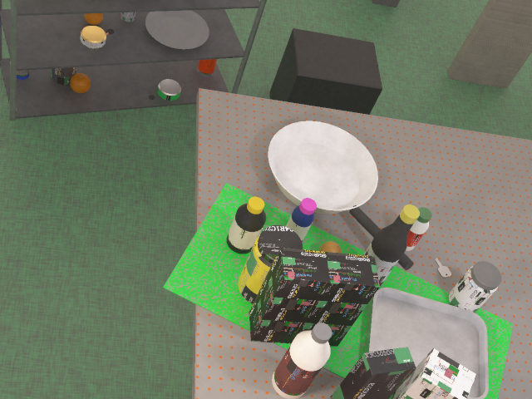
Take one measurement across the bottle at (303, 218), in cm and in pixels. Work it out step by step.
Physical span ≈ 3.9 cm
Edges: (292, 213), (311, 222)
Span in pixels = √((311 - 292)² + (222 - 213)²) = 21 px
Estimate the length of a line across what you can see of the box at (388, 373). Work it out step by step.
Physical span ≈ 12.1 cm
Edges: (343, 380), (414, 370)
Span in pixels = √((414 - 343)² + (380 - 370)²) = 72 px
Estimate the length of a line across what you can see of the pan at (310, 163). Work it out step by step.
Physical span ≈ 23.7 cm
Edges: (269, 146), (374, 190)
Span in pixels = √((374 - 269)² + (190 - 146)²) = 114 px
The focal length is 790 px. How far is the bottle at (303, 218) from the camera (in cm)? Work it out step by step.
Distance = focal length × physical span / span in pixels = 790 × 3.9 / 21 = 146.7 cm
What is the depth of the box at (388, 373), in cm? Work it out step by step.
Distance = focal length × physical span / span in pixels = 790 × 12.1 / 72 = 132.8 cm
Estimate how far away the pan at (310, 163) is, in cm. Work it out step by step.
Distance = focal length × physical span / span in pixels = 790 × 23.7 / 114 = 164.2 cm
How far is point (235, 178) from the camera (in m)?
1.619
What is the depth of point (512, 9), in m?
3.166
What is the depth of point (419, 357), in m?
1.464
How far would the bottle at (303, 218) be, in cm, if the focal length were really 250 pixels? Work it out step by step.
Distance = focal length × physical span / span in pixels = 250 × 3.9 / 21 = 46.4 cm
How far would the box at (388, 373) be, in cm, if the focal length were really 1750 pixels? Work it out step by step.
Distance = focal length × physical span / span in pixels = 1750 × 12.1 / 72 = 294.1 cm
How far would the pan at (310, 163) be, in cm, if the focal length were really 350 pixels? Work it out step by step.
Distance = focal length × physical span / span in pixels = 350 × 23.7 / 114 = 72.8 cm
